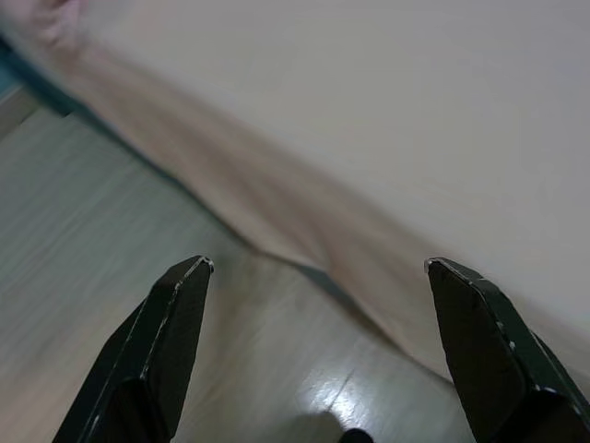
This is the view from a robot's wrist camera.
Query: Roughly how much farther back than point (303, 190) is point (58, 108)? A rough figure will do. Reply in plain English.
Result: The extra depth of point (58, 108) over point (303, 190) is 22 in.
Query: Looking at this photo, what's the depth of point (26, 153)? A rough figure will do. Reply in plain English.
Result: Point (26, 153) appears at a camera distance of 34 in.
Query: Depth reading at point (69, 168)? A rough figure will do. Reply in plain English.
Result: Point (69, 168) lies at roughly 34 in from the camera.
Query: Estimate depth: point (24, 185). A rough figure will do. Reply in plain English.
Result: Measured from the camera, point (24, 185) is 34 in away.
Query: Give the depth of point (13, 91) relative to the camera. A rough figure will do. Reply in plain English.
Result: Point (13, 91) is at a depth of 33 in.
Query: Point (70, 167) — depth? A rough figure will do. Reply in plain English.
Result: From where the picture was taken, point (70, 167) is about 34 in away.
